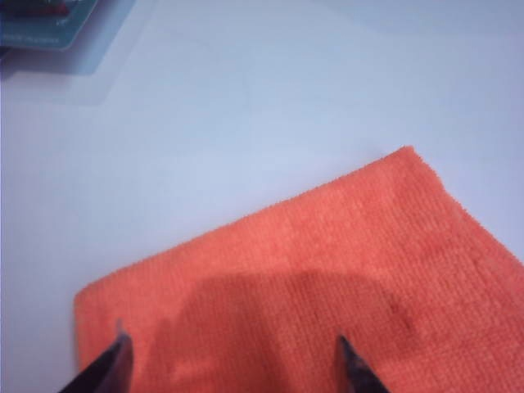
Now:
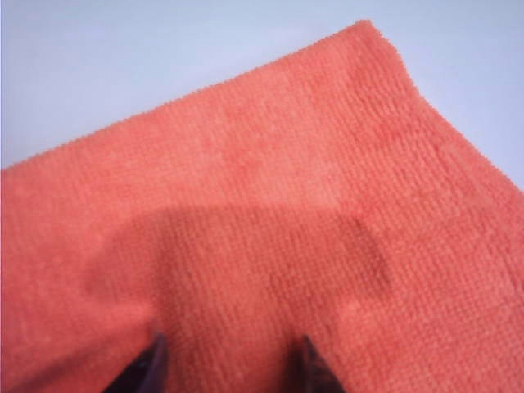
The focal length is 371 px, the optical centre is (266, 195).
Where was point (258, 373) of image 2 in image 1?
out of view
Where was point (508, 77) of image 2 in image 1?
out of view
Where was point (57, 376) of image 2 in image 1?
out of view
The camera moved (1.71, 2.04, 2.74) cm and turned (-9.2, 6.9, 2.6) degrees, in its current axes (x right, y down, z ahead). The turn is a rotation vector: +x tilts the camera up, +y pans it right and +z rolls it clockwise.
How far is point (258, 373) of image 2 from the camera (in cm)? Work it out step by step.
In image 1: out of view, so can't triangulate
Estimated depth ≈ 9.8 cm
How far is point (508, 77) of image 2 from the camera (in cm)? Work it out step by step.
In image 1: out of view, so can't triangulate
Estimated depth ≈ 15.8 cm
